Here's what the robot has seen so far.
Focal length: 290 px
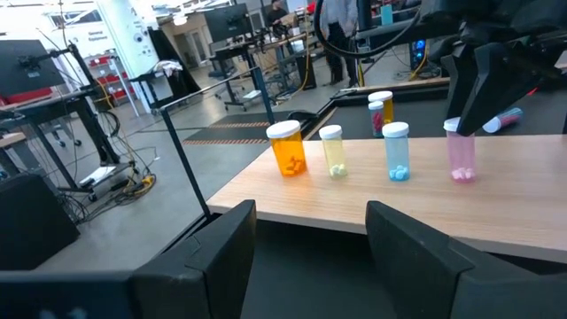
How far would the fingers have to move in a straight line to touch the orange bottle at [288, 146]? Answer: Looks like 0.271 meters.
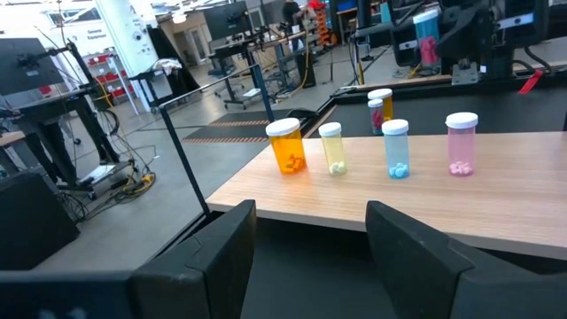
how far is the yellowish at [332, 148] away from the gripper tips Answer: Around 0.249 meters to the yellowish at [332, 148].
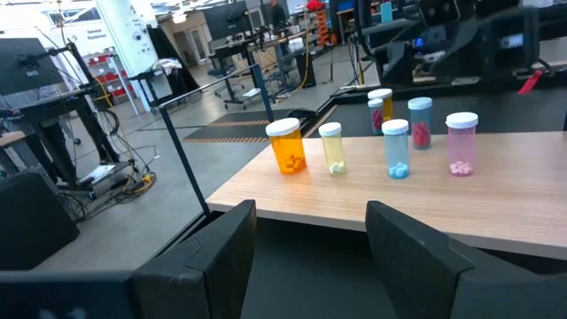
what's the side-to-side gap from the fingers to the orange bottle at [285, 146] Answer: 0.012 meters left, approximately.
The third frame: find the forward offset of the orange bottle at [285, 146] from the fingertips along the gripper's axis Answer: Around 0.265 meters forward.
